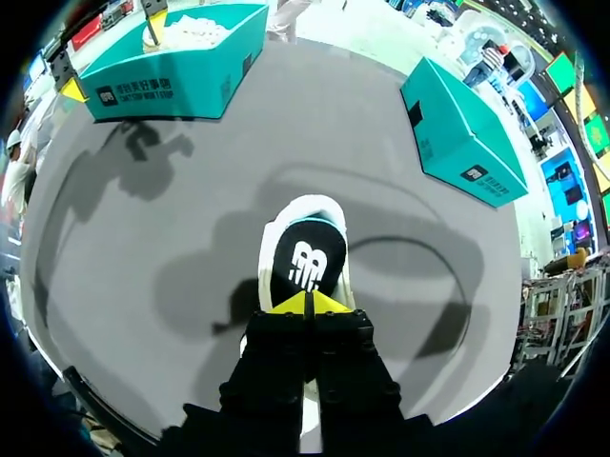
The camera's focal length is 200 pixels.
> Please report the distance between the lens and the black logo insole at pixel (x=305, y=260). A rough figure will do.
17 centimeters.
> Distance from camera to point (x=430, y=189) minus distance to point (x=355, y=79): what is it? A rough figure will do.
-5 centimeters.
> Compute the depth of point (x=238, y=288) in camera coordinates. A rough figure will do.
23 centimeters.
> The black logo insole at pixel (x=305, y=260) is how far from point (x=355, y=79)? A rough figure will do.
47 centimeters.
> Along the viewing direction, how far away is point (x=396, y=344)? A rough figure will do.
25 centimeters.
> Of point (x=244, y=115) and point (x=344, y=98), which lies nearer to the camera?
Point (x=244, y=115).
